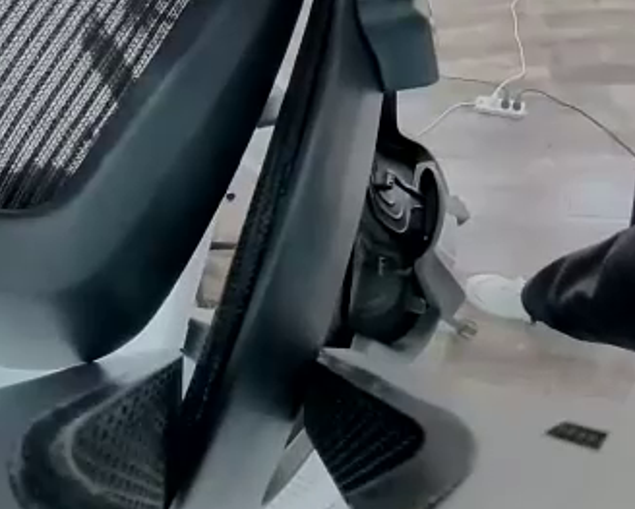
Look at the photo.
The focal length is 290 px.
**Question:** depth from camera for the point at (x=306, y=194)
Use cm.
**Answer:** About 8.5 cm

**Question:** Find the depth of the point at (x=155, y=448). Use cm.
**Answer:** About 7.2 cm

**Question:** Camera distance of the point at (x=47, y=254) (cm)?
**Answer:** About 5.3 cm

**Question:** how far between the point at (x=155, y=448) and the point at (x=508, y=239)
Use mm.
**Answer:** About 1116 mm

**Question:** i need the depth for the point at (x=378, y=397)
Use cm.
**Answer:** About 7.3 cm

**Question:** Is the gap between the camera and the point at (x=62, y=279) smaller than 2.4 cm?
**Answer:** No

